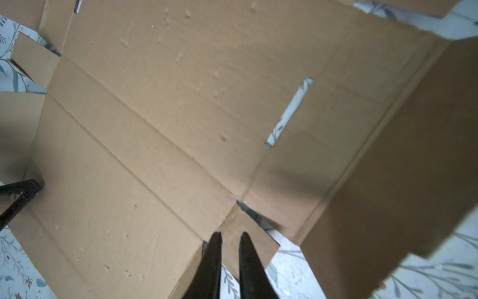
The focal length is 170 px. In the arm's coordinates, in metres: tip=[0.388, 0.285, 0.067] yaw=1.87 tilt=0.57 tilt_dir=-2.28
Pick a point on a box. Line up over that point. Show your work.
Box: pixel (173, 87)
Spot straight below the gripper: (248, 208)
Gap right in the picture ~ -0.075 m
Gap up in the picture ~ 0.104 m
Picture right, in the arm's axes = (cos(yaw), sin(yaw)) = (cos(1.87), sin(1.87)) = (-0.295, 0.956)
Picture up, in the arm's axes = (-sin(yaw), cos(yaw)) = (-0.956, -0.295)
Move = gap right * picture right + gap up * picture up = -0.075 * (-0.295, 0.956) + 0.104 * (-0.956, -0.295) = (-0.077, -0.102) m
Target = tip + move = (0.388, 0.285) + (-0.077, -0.102) = (0.311, 0.183) m
Distance to move = sqrt((-0.077)**2 + (-0.102)**2) = 0.128 m
Lined up to begin with (within 0.02 m)? 0.128 >= 0.02, so no
